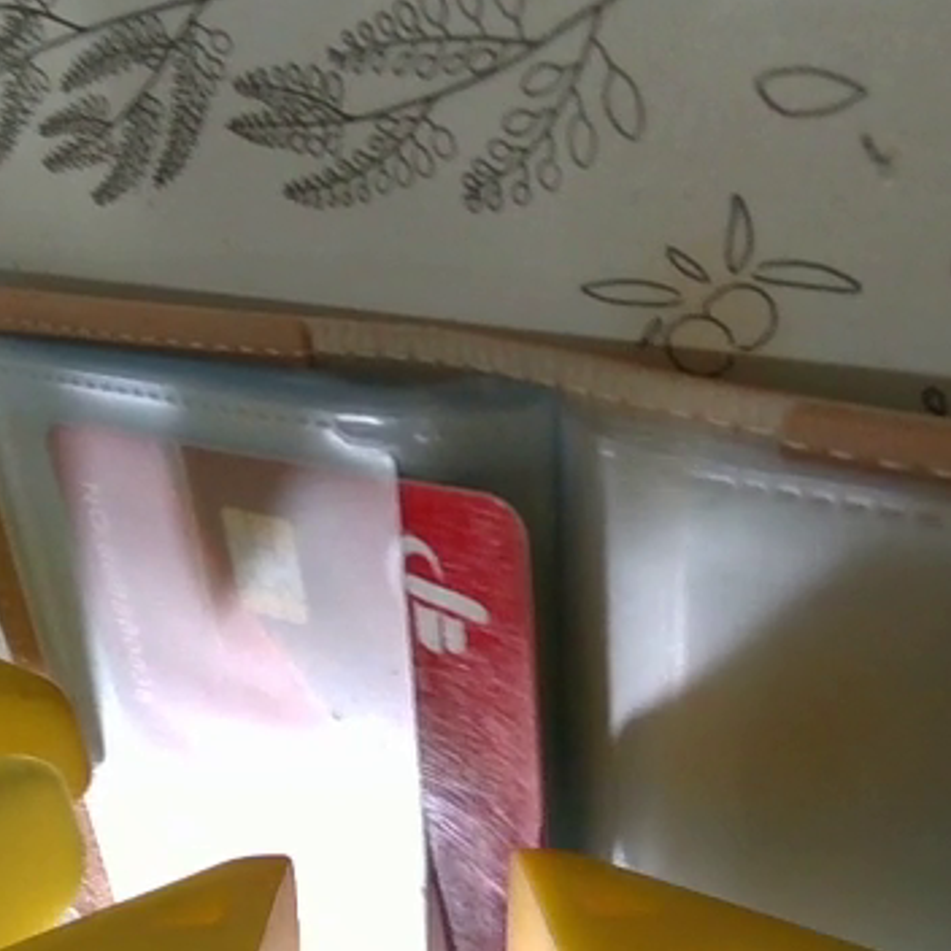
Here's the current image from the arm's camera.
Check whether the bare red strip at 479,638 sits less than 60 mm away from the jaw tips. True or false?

True.

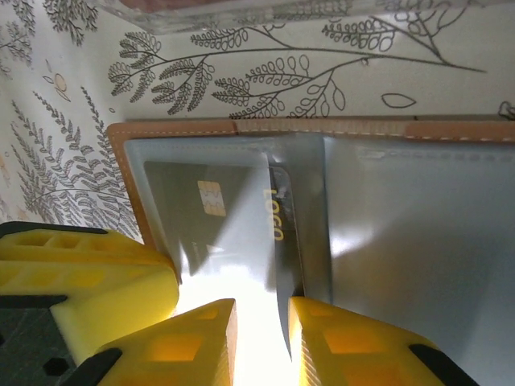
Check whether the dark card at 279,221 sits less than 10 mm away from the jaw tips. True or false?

False.

